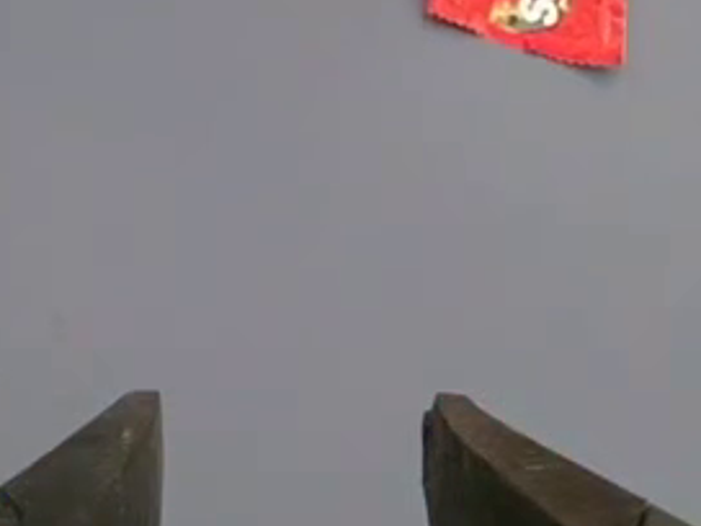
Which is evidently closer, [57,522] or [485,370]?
[57,522]

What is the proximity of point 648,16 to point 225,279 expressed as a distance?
212 millimetres

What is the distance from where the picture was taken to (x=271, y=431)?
0.739 ft

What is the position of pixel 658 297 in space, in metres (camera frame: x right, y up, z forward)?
(0.096, -0.011, 0.283)

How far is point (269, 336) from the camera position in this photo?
23.9 centimetres

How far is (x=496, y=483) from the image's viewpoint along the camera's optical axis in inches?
3.41

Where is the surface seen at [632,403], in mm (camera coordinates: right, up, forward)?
(82, -42, 261)

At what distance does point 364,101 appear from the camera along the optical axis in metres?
0.29

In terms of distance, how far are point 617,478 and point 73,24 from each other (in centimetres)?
22.2

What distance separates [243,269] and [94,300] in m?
0.04

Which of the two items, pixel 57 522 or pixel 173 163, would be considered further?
pixel 173 163

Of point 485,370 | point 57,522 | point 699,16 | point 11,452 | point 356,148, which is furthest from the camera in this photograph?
point 699,16

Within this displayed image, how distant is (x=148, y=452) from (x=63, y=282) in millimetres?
158

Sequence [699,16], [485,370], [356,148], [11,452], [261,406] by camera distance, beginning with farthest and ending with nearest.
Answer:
[699,16] > [356,148] > [485,370] > [261,406] > [11,452]

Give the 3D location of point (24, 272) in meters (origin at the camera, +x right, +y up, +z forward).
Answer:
(-0.093, -0.003, 0.227)

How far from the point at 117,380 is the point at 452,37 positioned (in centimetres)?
18.0

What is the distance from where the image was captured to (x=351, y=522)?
0.721 ft

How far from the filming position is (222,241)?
25.0 centimetres

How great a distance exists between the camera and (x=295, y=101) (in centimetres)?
28.4

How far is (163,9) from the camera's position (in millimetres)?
289

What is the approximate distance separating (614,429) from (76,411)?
15.4 cm

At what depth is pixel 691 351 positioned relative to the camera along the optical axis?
0.28m
